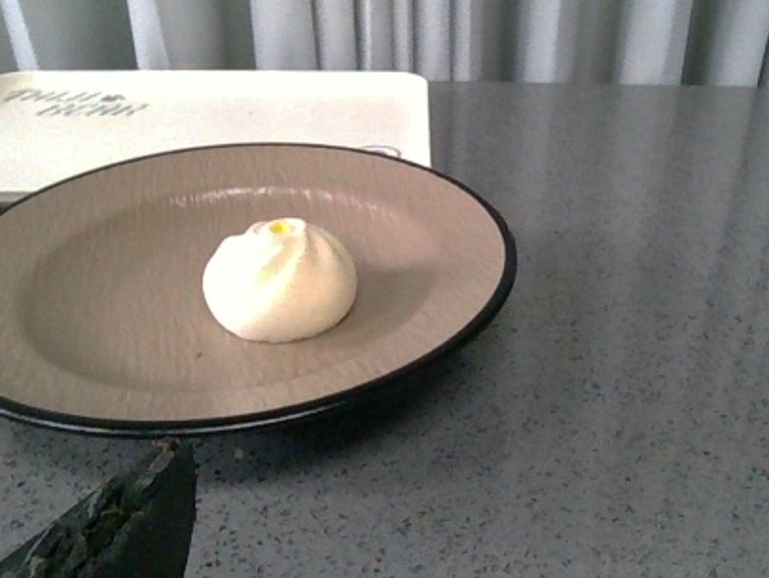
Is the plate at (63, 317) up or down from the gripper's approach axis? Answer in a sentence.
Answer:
For pointing at the plate at (63, 317), the required vertical shift in the gripper's own frame is down.
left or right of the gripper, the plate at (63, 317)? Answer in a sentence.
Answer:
Relative to the gripper, the plate at (63, 317) is on the left.
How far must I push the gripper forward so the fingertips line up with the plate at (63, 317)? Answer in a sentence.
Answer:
Counting only the direction the gripper points, the plate at (63, 317) is ahead of the jaw tips by 17.4 cm.
